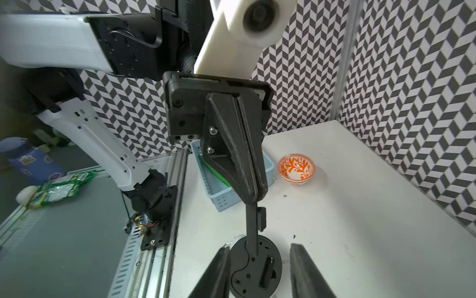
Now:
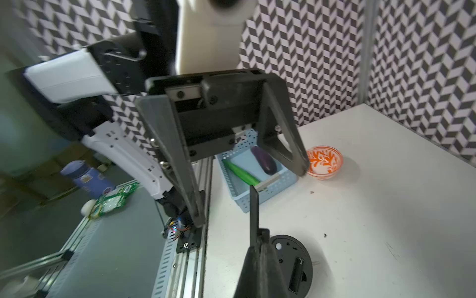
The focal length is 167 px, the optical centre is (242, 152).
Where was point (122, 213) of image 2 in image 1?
[73, 204]
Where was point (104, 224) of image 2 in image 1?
[47, 215]
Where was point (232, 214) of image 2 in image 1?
[206, 212]
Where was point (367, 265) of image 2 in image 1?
[329, 264]
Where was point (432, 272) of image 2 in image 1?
[379, 271]
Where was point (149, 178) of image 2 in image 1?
[120, 168]
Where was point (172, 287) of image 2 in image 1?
[133, 287]
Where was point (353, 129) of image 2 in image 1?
[324, 141]
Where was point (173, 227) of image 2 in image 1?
[139, 222]
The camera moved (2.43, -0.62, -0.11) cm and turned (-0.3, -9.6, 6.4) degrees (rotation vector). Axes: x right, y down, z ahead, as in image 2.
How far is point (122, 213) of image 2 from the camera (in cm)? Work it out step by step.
Match in image 1: (73, 204)
Lens distortion: small
Without the rotation = (73, 204) rotated by (0.3, 9.6, -6.4) degrees = (128, 211)
Shift in x = 128 - 122 = 6 px, too small to triangulate
Depth by eye ≈ 62.6 cm
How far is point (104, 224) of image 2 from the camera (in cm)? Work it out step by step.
Match in image 1: (47, 215)
Lens distortion: small
Without the rotation = (47, 215) rotated by (0.3, 9.6, -6.4) degrees = (109, 221)
Shift in x = 109 - 104 = 5 px, too small to triangulate
Depth by eye ≈ 61.4 cm
